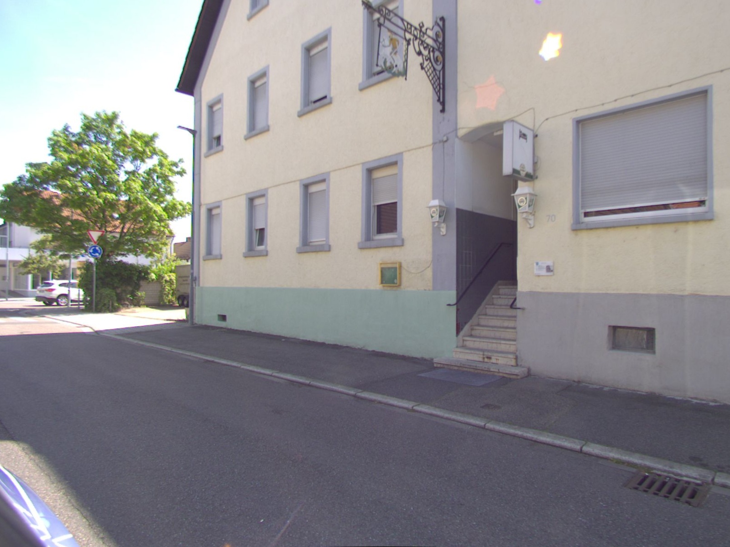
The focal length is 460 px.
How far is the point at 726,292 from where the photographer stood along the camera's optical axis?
5.18 m

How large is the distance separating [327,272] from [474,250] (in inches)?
146

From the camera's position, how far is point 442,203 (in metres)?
7.89

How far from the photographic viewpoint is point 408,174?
886 cm

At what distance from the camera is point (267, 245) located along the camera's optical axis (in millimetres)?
12474

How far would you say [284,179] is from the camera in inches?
470

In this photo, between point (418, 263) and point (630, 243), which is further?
point (418, 263)

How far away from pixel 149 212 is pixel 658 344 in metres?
23.1

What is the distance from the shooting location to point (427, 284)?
840 cm

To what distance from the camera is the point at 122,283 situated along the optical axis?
2537cm

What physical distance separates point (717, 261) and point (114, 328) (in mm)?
16490

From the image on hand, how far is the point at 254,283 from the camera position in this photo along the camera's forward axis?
12.9 m

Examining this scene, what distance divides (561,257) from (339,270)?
16.5ft

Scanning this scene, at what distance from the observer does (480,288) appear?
28.3ft

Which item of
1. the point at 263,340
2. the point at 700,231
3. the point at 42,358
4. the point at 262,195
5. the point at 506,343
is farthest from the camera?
the point at 262,195

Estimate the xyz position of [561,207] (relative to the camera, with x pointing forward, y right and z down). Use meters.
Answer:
(6.63, 2.92, -0.96)

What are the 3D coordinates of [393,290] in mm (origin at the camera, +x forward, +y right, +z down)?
(8973, 575, 325)

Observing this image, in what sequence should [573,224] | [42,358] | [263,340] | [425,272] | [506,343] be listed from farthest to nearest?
[263,340] > [42,358] > [425,272] > [506,343] > [573,224]

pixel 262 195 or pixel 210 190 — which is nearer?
pixel 262 195

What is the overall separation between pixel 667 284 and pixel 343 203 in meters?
6.49

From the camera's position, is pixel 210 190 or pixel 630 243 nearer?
pixel 630 243

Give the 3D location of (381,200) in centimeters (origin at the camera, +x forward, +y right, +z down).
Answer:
(958, 35, -149)

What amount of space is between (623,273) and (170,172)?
26.4 m
